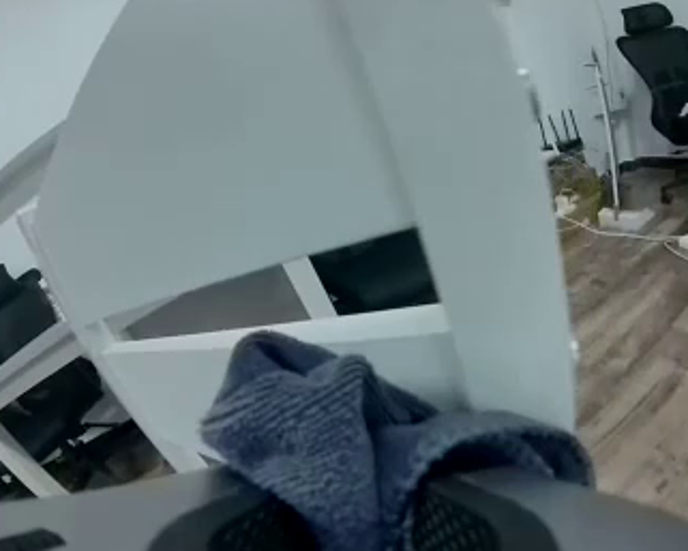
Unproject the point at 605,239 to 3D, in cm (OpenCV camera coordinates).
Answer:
(124.8, -18.8, 128.0)

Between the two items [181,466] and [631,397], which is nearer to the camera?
[181,466]

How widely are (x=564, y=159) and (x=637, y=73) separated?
0.981 metres

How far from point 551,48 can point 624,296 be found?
5.467 feet

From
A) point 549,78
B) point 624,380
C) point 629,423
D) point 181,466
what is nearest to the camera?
point 181,466

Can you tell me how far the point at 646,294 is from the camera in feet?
2.870

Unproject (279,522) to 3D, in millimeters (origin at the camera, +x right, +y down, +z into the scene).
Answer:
(-18, 64, 71)

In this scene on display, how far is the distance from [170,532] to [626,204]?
1.914 metres

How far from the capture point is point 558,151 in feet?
4.883

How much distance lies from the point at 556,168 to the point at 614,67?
3.461ft

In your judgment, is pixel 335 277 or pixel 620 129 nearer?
pixel 335 277

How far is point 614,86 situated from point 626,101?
0.493ft

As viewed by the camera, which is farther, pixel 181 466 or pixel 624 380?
pixel 624 380

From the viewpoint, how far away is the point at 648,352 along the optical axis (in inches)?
27.47

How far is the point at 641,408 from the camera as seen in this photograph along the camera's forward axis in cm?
58.1

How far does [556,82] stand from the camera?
5.371 ft

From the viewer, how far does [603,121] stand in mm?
1691

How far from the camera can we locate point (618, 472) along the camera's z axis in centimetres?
49.2

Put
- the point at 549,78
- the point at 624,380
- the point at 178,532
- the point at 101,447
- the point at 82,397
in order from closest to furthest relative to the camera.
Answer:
the point at 178,532, the point at 624,380, the point at 82,397, the point at 101,447, the point at 549,78

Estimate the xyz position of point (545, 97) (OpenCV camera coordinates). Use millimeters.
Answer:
(1225, -1122, 1662)

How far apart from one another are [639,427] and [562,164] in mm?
1474

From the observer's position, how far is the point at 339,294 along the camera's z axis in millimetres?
931

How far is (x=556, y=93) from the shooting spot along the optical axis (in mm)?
1656
